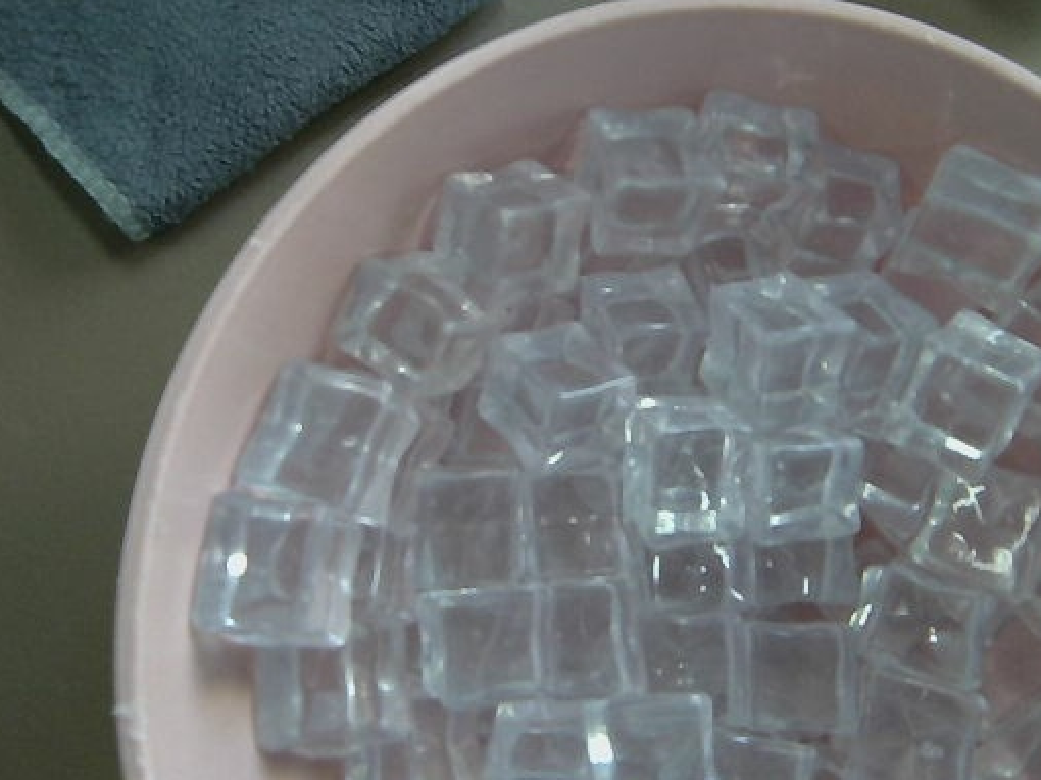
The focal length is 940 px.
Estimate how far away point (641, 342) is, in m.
0.190
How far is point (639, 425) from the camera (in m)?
0.185
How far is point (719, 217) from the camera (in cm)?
19.0
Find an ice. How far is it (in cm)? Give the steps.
Location: (276, 568)
Endpoints: (267, 645), (285, 499)
Span in the image = √((285 − 267)² + (645 − 499)²) = 147 px
Physical span ≈ 2.4 cm
Depth = focal length × physical span / span in the image = 940 × 2.4 / 147 = 15.3 cm
